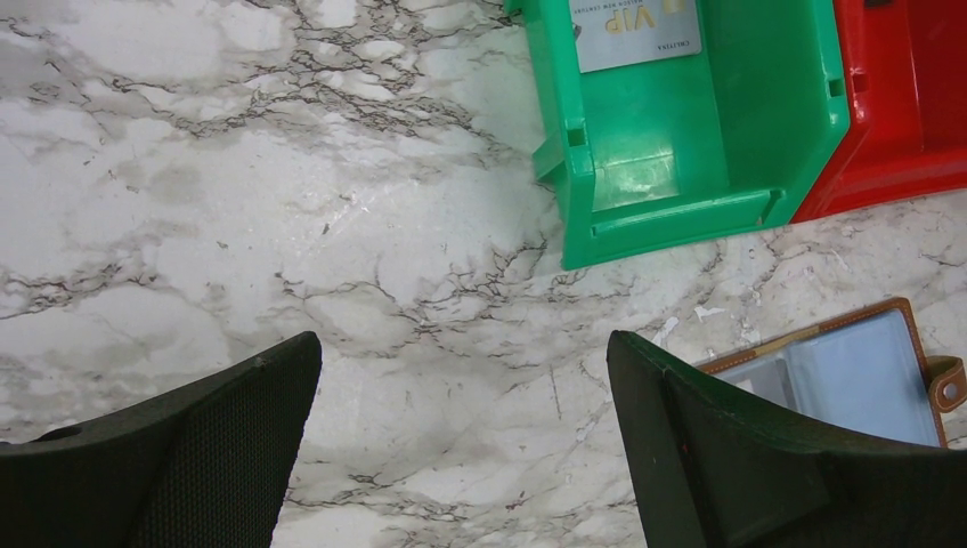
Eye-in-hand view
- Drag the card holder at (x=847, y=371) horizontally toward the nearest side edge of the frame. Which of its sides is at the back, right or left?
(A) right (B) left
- B
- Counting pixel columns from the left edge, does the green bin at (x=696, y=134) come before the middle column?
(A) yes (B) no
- B
